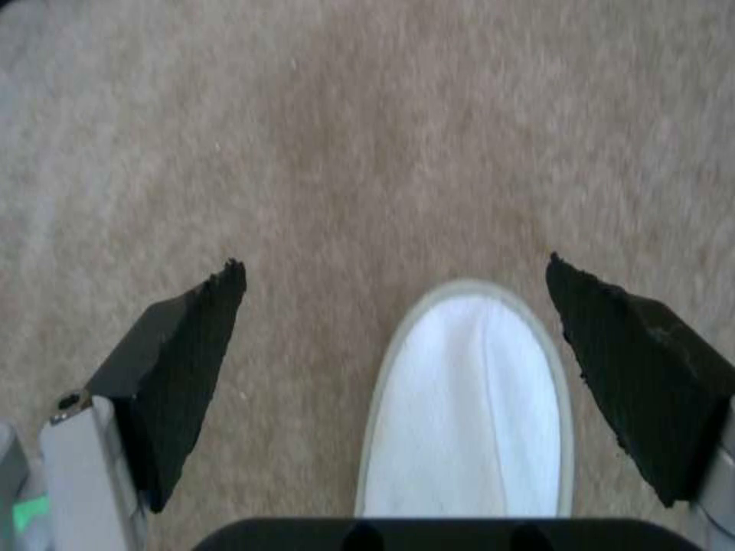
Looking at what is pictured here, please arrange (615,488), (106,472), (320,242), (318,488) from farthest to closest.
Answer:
(320,242) > (318,488) > (615,488) > (106,472)

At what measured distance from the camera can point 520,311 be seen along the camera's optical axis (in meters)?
0.214

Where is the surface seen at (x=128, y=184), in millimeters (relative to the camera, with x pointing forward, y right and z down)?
(402, -261, -76)

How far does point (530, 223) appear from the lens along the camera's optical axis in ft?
0.847

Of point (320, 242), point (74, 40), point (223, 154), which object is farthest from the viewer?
point (74, 40)

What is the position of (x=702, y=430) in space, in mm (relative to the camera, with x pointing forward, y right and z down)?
(69, 62, 22)

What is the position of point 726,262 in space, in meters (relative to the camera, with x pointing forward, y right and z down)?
(0.216, 0.210, -0.006)

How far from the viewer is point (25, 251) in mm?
415

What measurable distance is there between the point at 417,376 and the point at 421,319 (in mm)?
27

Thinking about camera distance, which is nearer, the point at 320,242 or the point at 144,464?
the point at 144,464

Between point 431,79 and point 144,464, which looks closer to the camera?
point 144,464

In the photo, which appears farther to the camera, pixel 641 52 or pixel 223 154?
pixel 223 154

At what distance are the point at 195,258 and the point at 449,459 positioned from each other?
10.19 inches

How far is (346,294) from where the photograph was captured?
280mm

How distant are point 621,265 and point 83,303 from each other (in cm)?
45.5

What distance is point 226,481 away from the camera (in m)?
0.258

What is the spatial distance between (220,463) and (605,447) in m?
0.246

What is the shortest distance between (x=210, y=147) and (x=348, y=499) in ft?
0.970

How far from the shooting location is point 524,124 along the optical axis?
0.286 metres

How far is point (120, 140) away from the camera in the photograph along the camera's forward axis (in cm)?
43.4

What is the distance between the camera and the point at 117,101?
18.33 inches

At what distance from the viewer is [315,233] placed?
30.7 centimetres

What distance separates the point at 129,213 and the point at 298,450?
279mm
